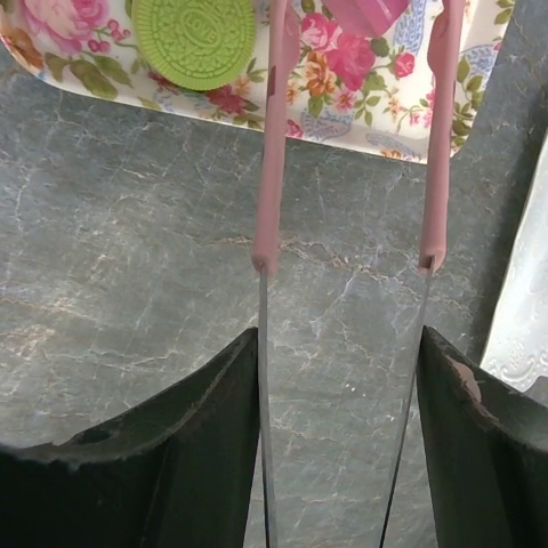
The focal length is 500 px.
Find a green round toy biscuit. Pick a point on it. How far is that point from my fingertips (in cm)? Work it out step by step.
Where the fingertips would meet: at (339, 337), depth: about 14.9 cm
Green round toy biscuit: at (194, 33), depth: about 17.9 cm
Forward = object depth - fingertip depth = 17.9 - 14.9 = 3.0 cm
Right of the fingertips: about -5.3 cm
Down from the fingertips: about -10.7 cm
Distance = sqrt(forward^2 + right^2 + down^2) = sqrt(3.0^2 + (-5.3)^2 + (-10.7)^2) = 12.3 cm
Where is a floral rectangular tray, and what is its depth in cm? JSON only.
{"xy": [360, 85], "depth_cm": 23.3}
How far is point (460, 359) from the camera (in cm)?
11.5
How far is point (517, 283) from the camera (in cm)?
37.8
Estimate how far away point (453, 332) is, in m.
0.37
